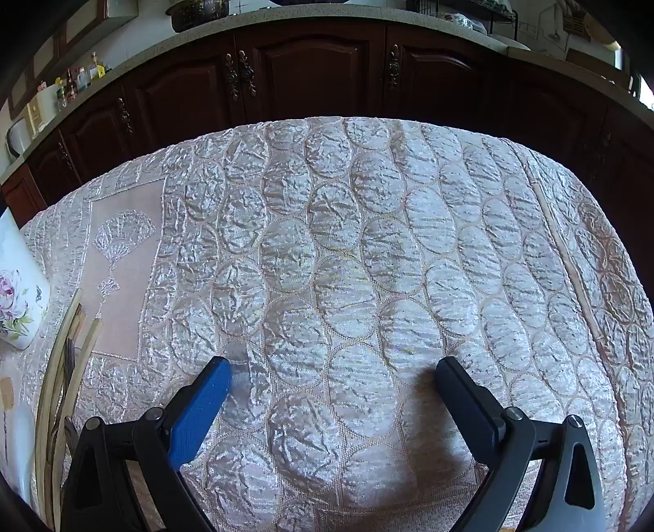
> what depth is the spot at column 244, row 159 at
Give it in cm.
About 14.7 cm from the camera.
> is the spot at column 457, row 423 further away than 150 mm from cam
no
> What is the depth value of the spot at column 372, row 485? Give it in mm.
Roughly 74 mm.
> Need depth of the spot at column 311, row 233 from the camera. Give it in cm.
The spot at column 311, row 233 sits about 14.3 cm away.
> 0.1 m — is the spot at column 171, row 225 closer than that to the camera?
no
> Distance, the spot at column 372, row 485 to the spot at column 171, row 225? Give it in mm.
That's roughly 187 mm.
